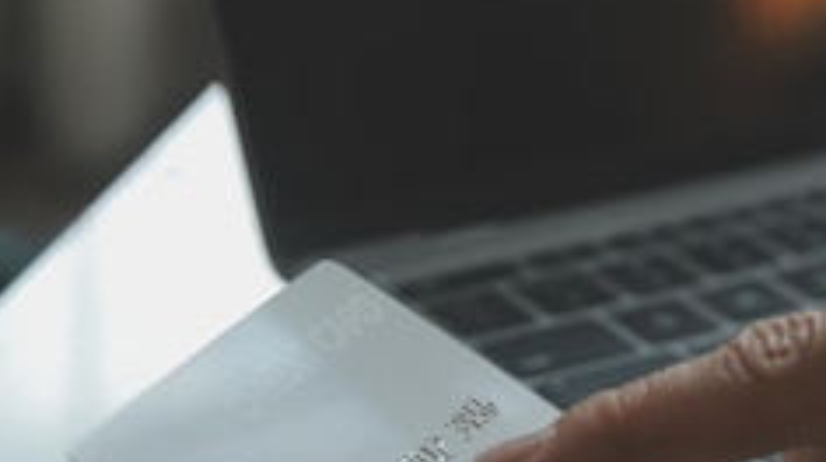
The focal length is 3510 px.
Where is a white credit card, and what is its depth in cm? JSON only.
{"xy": [330, 460], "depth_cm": 52.1}
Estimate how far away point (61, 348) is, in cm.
67.9
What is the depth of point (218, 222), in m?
0.74
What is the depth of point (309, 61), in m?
0.66
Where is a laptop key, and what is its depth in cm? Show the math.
Location: (554, 348)
Opposite edges: (488, 355), (617, 337)
Span in pixels = √((617 - 488)² + (355 - 337)²) = 130 px
True span ≈ 2.4 cm
Depth = focal length × true span / span in pixels = 3510 × 2.4 / 130 = 64.8 cm
